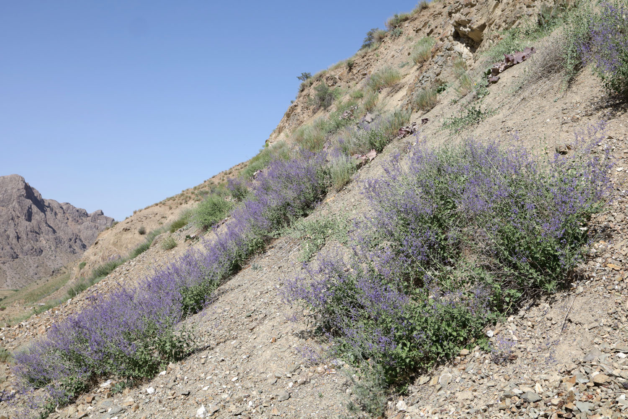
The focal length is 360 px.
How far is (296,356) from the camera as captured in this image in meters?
3.65

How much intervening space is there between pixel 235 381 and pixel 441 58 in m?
9.35

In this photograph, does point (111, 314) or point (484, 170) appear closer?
point (484, 170)

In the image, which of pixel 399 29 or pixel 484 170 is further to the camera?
pixel 399 29

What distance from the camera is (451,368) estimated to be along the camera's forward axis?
271 centimetres

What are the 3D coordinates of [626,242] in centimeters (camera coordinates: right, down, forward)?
(238, 25, 276)

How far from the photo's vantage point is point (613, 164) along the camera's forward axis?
11.2ft

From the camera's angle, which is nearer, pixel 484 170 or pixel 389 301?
pixel 389 301

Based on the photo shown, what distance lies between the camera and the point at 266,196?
27.3ft

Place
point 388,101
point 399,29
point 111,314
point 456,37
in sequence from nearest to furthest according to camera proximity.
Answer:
point 111,314 → point 456,37 → point 388,101 → point 399,29

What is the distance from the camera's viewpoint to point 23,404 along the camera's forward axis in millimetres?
4797

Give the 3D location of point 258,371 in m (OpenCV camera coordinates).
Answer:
(-0.56, 1.62, 3.63)

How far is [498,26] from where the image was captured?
8523mm

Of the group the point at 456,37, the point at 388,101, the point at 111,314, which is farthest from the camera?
the point at 388,101

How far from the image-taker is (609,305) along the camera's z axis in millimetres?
2406

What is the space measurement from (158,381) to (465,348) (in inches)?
128

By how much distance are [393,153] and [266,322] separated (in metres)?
4.24

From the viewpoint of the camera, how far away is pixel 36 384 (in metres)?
5.38

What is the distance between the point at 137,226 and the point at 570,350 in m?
21.0

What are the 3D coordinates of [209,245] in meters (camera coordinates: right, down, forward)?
(-2.33, 0.81, 8.05)

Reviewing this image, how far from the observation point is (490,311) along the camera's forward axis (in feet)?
9.57

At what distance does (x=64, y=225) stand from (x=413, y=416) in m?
73.7

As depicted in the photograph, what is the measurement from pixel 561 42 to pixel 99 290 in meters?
12.5
